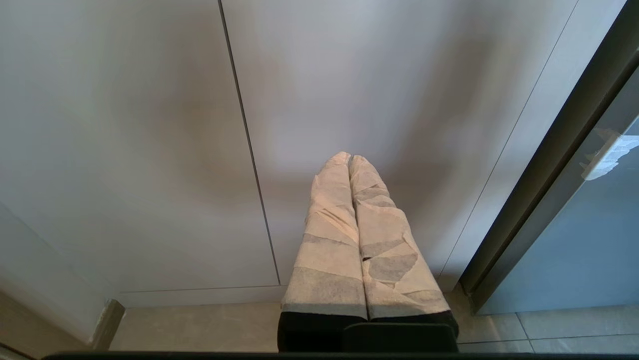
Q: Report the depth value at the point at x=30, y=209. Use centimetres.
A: Maybe 61.7 centimetres.
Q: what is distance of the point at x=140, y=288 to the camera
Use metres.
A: Estimated at 0.869 metres.
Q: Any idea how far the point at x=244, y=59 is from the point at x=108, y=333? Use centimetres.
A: That's roughly 87.7 centimetres.
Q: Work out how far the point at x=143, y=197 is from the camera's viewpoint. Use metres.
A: About 0.624 metres from the camera.
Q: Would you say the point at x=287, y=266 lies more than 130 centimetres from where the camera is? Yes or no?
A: No.
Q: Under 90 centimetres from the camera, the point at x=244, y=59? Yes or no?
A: Yes.
